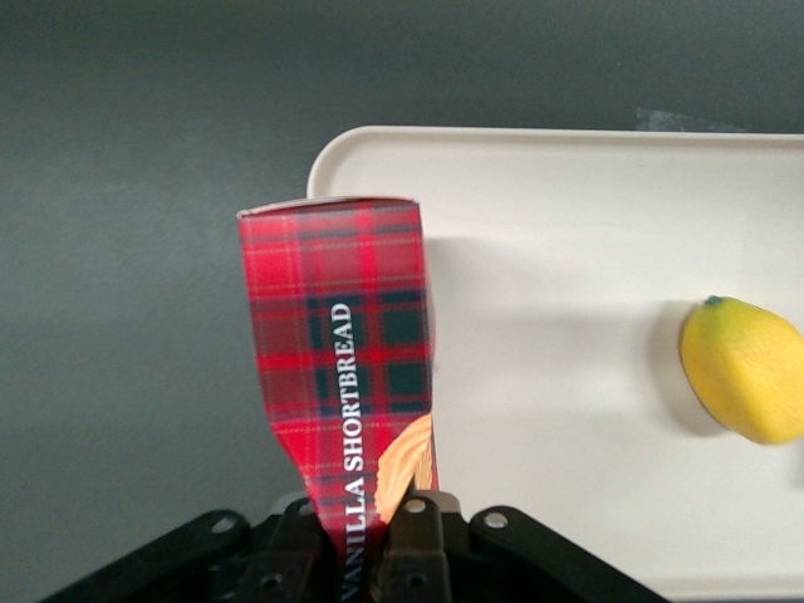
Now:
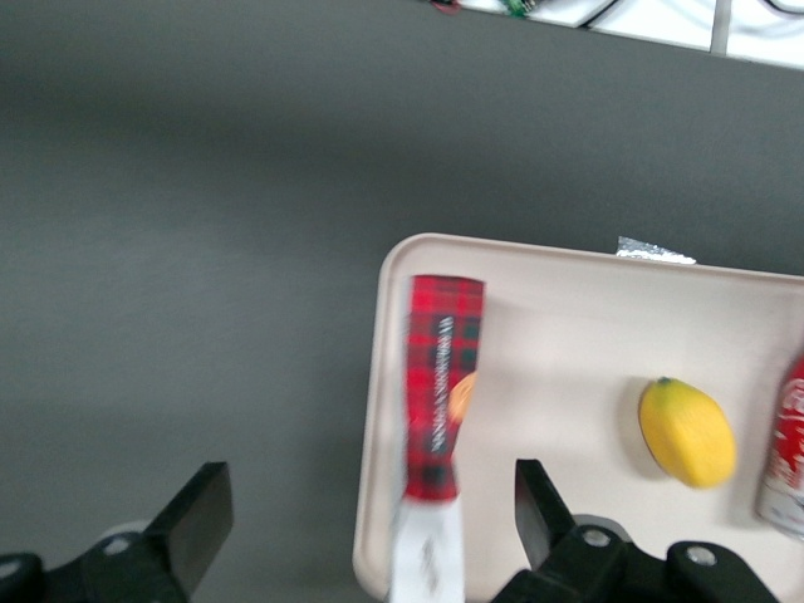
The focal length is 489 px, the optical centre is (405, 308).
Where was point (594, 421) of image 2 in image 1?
[619, 364]
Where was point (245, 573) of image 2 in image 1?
hidden
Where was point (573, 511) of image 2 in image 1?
[598, 485]
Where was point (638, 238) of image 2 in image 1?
[665, 107]
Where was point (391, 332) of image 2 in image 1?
hidden
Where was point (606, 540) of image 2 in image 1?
on the gripper
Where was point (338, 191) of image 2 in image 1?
[239, 83]
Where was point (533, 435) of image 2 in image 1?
[536, 389]
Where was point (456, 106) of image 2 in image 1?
out of view
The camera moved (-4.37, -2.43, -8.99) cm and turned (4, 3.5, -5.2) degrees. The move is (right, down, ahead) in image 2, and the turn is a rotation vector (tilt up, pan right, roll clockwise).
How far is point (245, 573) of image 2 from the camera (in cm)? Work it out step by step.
Same point in image 1: hidden, so can't triangulate
Depth ~ 33.6 cm
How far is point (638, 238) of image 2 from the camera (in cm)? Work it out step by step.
Same point in image 1: (665, 107)
Lens distortion: small
Corrected for the turn = (665, 107) rotated by (-4, -3.5, 5.2) degrees = (637, 173)
Shift in y = 173 - 238 = -65 px
Pixels from centre = 173 - 308 = -135 px
Depth = (focal length * move down - pixels from centre * move ahead) / shift = (489 * (-2.43) - (-135) * (-8.99)) / (-65) = (-1188.27 - 1213.65) / (-65) = -2401.92 / (-65) = 37.0 cm
